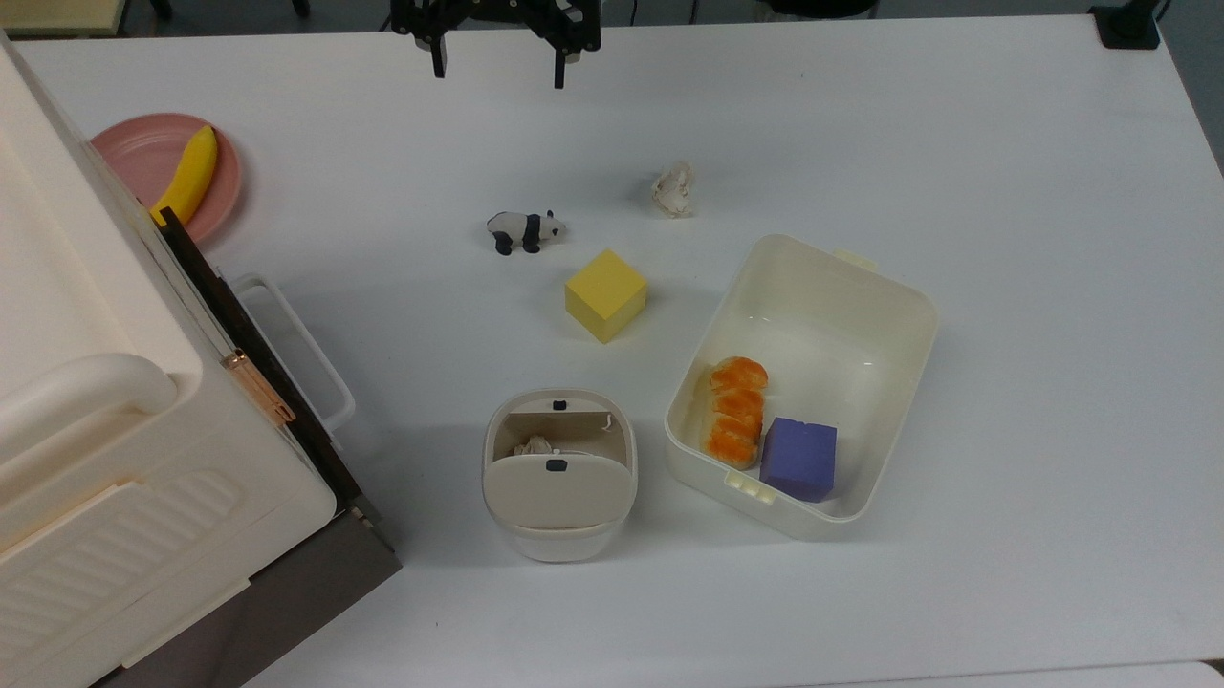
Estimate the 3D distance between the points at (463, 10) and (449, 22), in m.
0.016
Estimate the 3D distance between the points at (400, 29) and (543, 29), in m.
0.105
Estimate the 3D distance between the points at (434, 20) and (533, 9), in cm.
7.2
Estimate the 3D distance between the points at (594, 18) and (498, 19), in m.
0.068
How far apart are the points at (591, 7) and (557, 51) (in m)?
0.049
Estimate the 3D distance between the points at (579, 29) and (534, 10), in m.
0.045
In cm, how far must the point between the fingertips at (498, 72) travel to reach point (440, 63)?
4.6
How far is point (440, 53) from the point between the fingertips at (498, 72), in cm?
4.8
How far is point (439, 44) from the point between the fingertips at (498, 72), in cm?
5.3
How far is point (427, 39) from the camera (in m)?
0.624
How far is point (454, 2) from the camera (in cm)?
59.3
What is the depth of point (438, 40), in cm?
63.6
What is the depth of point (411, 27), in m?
0.623
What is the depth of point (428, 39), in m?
0.623
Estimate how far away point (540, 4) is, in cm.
59.5
